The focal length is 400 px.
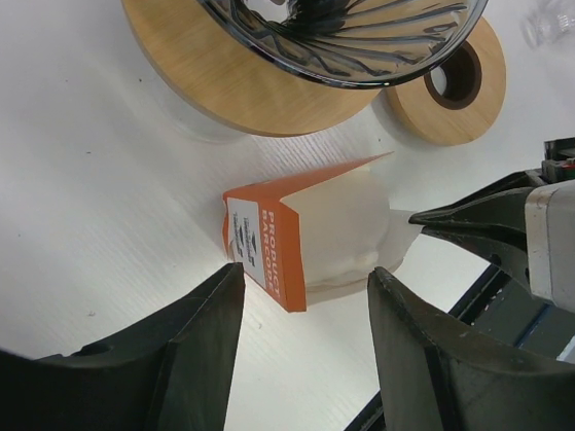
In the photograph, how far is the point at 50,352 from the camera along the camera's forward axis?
265 mm

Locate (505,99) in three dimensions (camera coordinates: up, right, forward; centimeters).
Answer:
(11.4, 21.4, 38.8)

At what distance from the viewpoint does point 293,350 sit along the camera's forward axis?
323mm

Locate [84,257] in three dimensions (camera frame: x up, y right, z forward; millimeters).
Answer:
(-28, -135, 270)

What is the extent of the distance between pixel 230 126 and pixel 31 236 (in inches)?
6.99

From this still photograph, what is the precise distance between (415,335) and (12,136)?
0.27m

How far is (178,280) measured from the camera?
290mm

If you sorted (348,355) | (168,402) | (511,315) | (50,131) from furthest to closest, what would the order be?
(511,315), (348,355), (50,131), (168,402)

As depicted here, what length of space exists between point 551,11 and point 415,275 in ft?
1.00

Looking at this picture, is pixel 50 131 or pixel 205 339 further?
pixel 50 131

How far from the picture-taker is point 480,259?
387 mm

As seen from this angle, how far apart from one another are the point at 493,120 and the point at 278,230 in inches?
10.73

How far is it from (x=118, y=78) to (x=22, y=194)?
9.7cm

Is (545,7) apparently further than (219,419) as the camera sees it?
Yes

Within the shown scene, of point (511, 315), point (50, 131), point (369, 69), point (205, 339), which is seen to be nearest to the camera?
point (205, 339)

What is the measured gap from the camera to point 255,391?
0.31 m

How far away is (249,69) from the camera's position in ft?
0.51

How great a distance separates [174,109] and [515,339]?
1.292 feet

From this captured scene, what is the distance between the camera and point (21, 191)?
0.26 m

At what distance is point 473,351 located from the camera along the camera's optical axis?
72mm

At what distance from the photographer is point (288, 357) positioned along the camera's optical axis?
0.32m

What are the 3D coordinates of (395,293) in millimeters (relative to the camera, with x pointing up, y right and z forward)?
(-22, 30, 111)

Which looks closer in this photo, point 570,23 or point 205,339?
point 205,339
